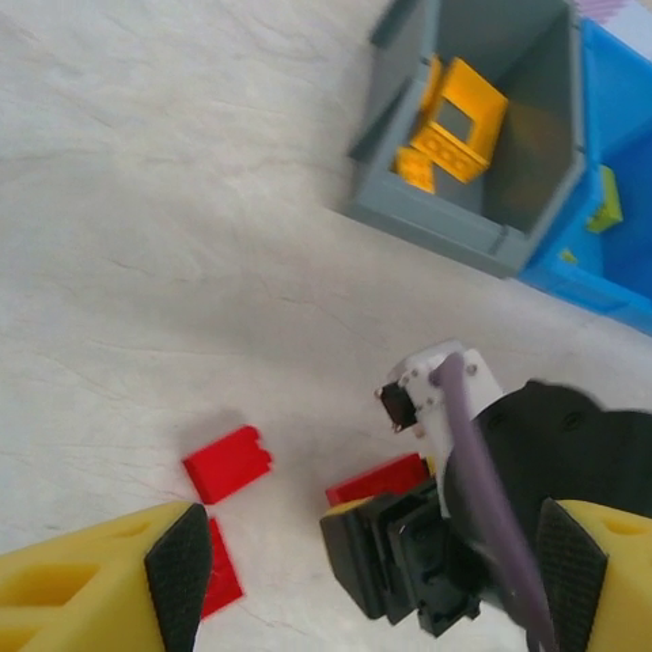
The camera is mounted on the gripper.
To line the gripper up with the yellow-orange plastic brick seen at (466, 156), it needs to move 8.7 centimeters to the right.
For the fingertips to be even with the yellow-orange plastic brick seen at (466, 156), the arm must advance 42.7 centimeters.
